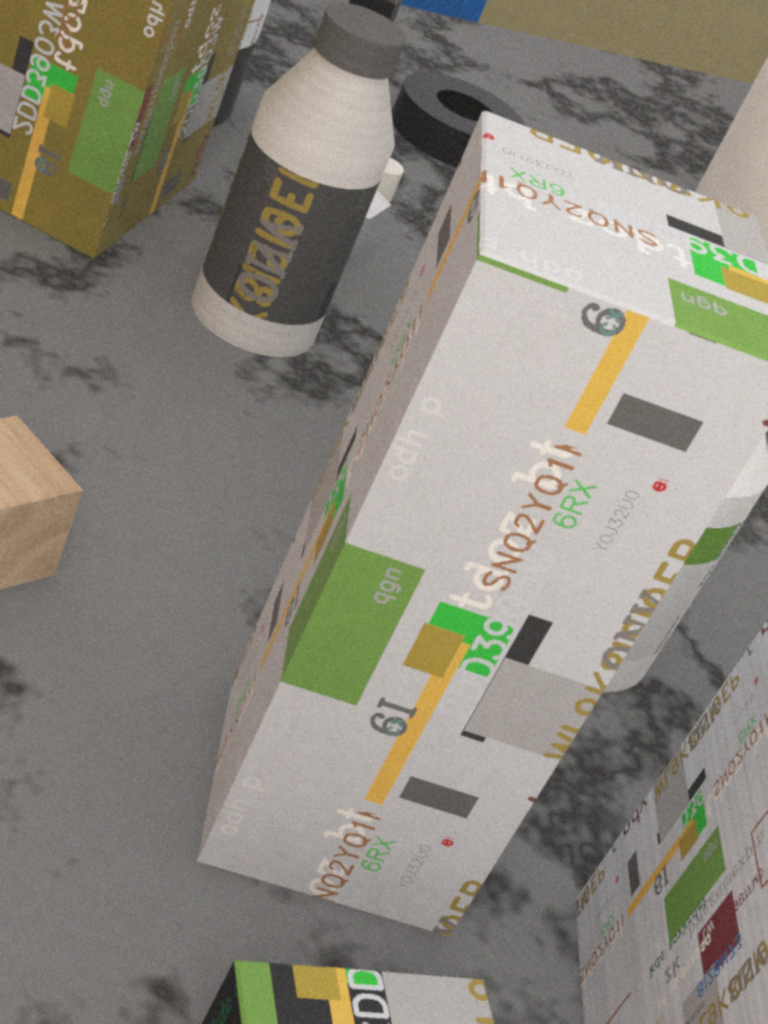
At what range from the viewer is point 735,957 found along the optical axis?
14.29 inches

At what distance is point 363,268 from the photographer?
711mm

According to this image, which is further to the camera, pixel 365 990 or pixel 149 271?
pixel 149 271

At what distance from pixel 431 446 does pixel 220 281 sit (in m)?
0.289

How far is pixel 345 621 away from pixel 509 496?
51 mm

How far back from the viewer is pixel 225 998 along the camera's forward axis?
0.373 meters

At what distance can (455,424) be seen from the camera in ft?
1.125

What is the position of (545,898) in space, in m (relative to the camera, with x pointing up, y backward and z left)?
(-0.108, -0.462, -0.045)

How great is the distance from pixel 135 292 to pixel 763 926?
14.50 inches

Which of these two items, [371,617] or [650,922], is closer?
[371,617]

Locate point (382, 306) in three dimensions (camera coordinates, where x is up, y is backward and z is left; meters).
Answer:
(0.086, -0.691, 0.001)

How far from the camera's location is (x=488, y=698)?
1.270 ft

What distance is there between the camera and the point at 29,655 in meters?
0.461

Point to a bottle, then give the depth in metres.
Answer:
(302, 188), 0.585 metres

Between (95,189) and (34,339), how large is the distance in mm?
74

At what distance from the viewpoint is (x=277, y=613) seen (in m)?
0.434

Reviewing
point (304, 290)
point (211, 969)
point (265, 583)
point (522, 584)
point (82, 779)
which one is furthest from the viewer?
point (304, 290)

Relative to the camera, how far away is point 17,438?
1.562 ft
